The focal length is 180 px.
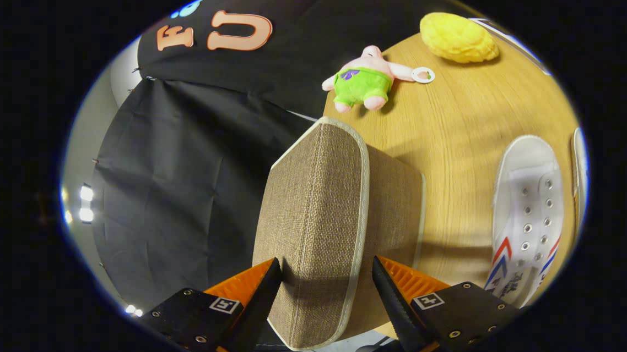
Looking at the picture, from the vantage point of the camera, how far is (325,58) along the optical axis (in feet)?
2.219

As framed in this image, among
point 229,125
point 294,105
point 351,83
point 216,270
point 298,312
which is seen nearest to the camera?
point 298,312

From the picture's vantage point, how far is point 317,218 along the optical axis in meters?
0.128

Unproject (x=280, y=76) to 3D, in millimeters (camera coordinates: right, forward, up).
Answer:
(-192, 857, 637)

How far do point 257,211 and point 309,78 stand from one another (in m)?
0.855

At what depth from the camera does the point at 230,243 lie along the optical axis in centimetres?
78.0

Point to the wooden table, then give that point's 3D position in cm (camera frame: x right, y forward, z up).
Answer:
[464, 124], at (23.6, 20.2, 10.1)

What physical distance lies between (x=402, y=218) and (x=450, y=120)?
0.209 meters

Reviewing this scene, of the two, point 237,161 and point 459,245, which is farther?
point 237,161

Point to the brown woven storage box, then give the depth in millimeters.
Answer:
[395,201], 203 millimeters

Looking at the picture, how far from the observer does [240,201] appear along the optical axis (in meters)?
0.861

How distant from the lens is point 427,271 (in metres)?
0.194

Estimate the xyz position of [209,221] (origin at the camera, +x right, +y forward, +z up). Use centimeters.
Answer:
(-52.0, 76.1, -24.6)

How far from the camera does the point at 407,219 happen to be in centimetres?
21.1

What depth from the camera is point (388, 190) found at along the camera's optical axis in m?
0.200

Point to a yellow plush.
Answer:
[455, 36]

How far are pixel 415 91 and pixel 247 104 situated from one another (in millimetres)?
952

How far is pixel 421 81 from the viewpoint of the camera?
0.282 metres

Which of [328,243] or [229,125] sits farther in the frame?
[229,125]

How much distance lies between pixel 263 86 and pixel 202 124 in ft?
1.428

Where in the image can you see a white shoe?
(527,212)
